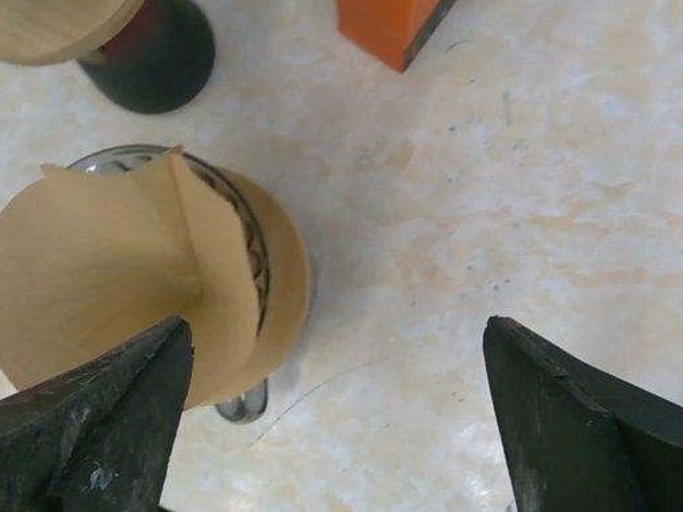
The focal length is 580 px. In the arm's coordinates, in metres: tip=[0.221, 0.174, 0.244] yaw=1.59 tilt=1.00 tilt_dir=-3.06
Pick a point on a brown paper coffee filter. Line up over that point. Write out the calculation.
Brown paper coffee filter: pixel (113, 250)
Where the gripper would land: (378, 324)
Error right in the picture ≈ -0.096 m
Error up in the picture ≈ 0.028 m
Picture right, in the arm's axes = (cos(yaw), sin(yaw)) = (cos(1.59), sin(1.59)) = (-0.019, 1.000)
Picture up, in the arm's axes = (-sin(yaw), cos(yaw)) = (-1.000, -0.019)
Move = error right × picture right + error up × picture up = -0.096 × (-0.019, 1.000) + 0.028 × (-1.000, -0.019) = (-0.026, -0.097) m
Goal = tip + move = (0.221, 0.174) + (-0.026, -0.097) = (0.195, 0.077) m
Distance to move = √((-0.026)² + (-0.097)²) = 0.100 m
Lined up before the move (within 0.02 m)? 0.100 ≥ 0.02, so no
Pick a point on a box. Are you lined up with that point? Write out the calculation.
Box: pixel (392, 0)
Where the gripper would land: (378, 324)
Error right in the picture ≈ 0.011 m
Error up in the picture ≈ 0.164 m
Picture right, in the arm's axes = (cos(yaw), sin(yaw)) = (cos(1.59), sin(1.59)) = (-0.019, 1.000)
Picture up, in the arm's axes = (-sin(yaw), cos(yaw)) = (-1.000, -0.019)
Move = error right × picture right + error up × picture up = 0.011 × (-0.019, 1.000) + 0.164 × (-1.000, -0.019) = (-0.164, 0.008) m
Goal = tip + move = (0.221, 0.174) + (-0.164, 0.008) = (0.057, 0.182) m
Distance to move = √((-0.164)² + 0.008²) = 0.164 m
Lined up (within 0.02 m)? 0.164 ≥ 0.02, so no
